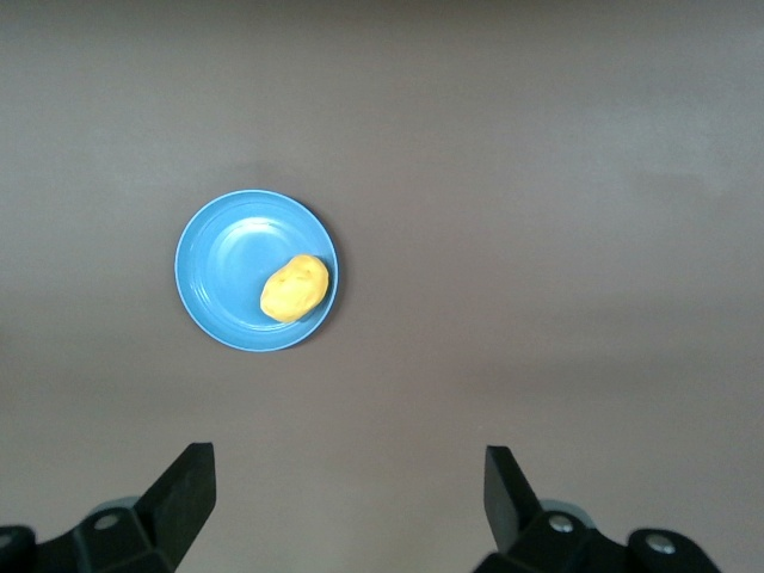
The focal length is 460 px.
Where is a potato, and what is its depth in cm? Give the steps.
Location: (295, 289)
Endpoints: (265, 313), (323, 266)
Span in pixels = sqrt((323 - 265)**2 + (313 - 266)**2) = 75 px
True span ~ 8.8 cm
Depth = focal length * true span / span in pixels = 460 * 8.8 / 75 = 54.0 cm
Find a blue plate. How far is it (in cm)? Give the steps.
Location: (245, 233)
Endpoints: (176, 270), (338, 270)
Span in pixels = 338 - 176 = 162 px
True span ~ 20.1 cm
Depth = focal length * true span / span in pixels = 460 * 20.1 / 162 = 57.1 cm
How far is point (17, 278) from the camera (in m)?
0.59
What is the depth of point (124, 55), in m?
0.55
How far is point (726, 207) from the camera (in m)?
0.57
